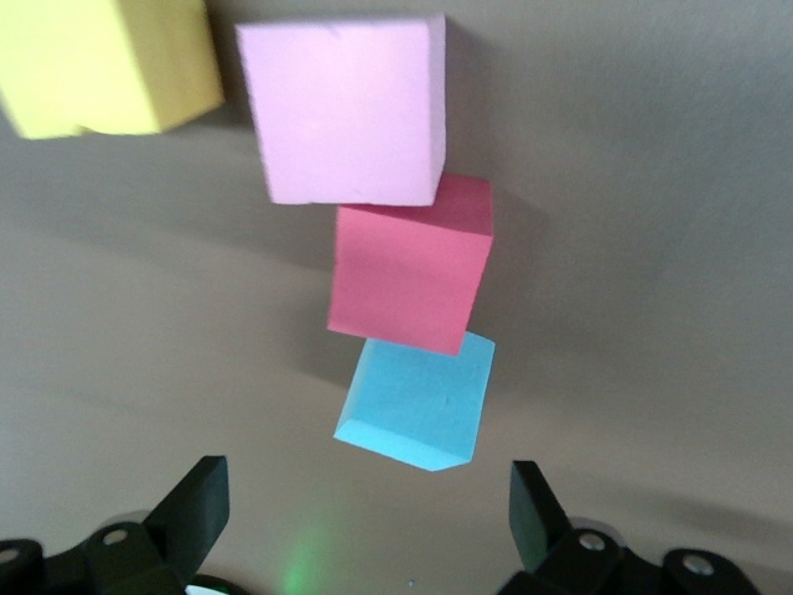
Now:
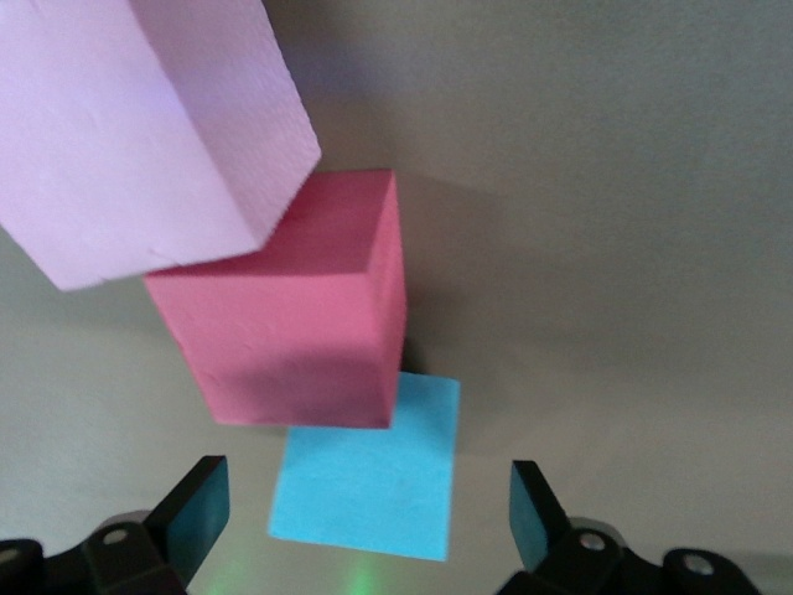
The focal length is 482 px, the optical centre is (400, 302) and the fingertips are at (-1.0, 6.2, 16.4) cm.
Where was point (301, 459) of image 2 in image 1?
[376, 372]
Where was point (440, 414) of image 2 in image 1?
[480, 361]
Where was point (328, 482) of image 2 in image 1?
[396, 391]
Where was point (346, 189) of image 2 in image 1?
[463, 185]
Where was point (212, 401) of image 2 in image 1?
[336, 309]
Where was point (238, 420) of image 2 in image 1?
[345, 329]
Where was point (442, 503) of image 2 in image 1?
[475, 422]
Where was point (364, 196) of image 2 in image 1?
[477, 192]
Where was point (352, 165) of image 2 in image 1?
[465, 172]
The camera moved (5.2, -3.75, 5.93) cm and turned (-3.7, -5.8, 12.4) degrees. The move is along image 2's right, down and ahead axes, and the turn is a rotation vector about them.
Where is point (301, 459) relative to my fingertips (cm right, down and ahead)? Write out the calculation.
Same point in image 1: (376, 372)
Lens distortion: small
Without the rotation = (376, 372) rotated by (3.7, 5.8, -12.4) degrees = (437, 339)
Parallax in x = 437 − 301 = 136 px
Pixels from centre = 437 − 400 = 37 px
Depth = (focal length × move right − pixels from centre × move ahead) ÷ parallax = (482 × 5.2 − 37 × 5.93) ÷ 136 = (2506.4 − 219.41) ÷ 136 = 2286.99 ÷ 136 = 16.8 cm
Right of the camera = (x − centre x) × depth ÷ focal length = (301 − 400) × 16.8 ÷ 482 = -3.5 cm
Down from the camera = (y − centre y) × depth ÷ focal length = (459 − 302) × 16.8 ÷ 482 = 5.5 cm
Offset = (right, down, depth) − fingertips = (-3.5, 5.5, 16.8) − (-1.0, 6.2, 16.4) = (-2.5, -0.7, 0.4) cm
Would closing now pinch that exact spot? maybe
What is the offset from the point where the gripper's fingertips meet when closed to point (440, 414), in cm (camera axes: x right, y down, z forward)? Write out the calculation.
Same point in image 1: (480, 361)
Lens distortion: small
Without the rotation = (480, 361) rotated by (3.7, 5.8, -12.4) degrees = (538, 307)
Parallax in y = 307 − 414 = -107 px
Pixels from centre = 307 − 302 = 5 px
Depth = (focal length × move down − pixels from centre × move ahead) ÷ parallax = (482 × (-3.75) − 5 × 5.93) ÷ (-107) = (-1807.5 − 29.65) ÷ (-107) = -1837.15 ÷ (-107) = 17.2 cm
Right of the camera = (x − centre x) × depth ÷ focal length = (440 − 400) × 17.2 ÷ 482 = 1.4 cm
Down from the camera = (y − centre y) × depth ÷ focal length = (414 − 302) × 17.2 ÷ 482 = 4.0 cm
Offset = (right, down, depth) − fingertips = (1.4, 4.0, 17.2) − (-1.0, 6.2, 16.4) = (2.4, -2.2, 0.8) cm
Would closing now pinch that exact spot? no
